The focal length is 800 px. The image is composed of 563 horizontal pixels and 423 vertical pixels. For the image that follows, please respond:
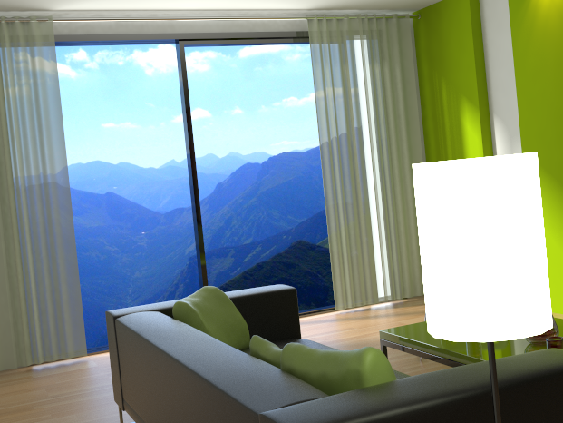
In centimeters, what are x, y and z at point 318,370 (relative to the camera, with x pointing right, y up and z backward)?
(11, -49, -248)

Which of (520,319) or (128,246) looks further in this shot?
(128,246)

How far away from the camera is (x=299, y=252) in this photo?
42.9 ft

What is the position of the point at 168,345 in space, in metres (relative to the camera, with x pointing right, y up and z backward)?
(-0.45, -0.53, -3.23)

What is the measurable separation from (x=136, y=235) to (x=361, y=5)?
687 centimetres

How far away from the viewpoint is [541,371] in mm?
2239

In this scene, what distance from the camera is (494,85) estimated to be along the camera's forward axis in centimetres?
658

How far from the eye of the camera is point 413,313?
6634mm

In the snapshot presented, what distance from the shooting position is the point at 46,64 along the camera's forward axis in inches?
240

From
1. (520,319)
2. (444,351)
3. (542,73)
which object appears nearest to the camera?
(520,319)

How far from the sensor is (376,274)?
23.5 ft

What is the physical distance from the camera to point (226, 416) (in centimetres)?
246

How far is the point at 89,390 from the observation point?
205 inches

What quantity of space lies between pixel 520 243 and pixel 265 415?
83 cm

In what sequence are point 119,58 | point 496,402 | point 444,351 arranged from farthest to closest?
point 119,58, point 444,351, point 496,402

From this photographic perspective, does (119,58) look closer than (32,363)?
No

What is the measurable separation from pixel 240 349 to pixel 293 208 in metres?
8.96

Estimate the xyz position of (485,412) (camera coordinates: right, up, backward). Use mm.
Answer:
(546, -537, -2144)

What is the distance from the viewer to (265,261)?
43.0 feet

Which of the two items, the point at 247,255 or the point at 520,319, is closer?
the point at 520,319

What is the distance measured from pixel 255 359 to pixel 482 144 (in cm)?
437

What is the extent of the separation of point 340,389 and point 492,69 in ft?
15.7

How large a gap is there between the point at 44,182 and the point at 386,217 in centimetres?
293
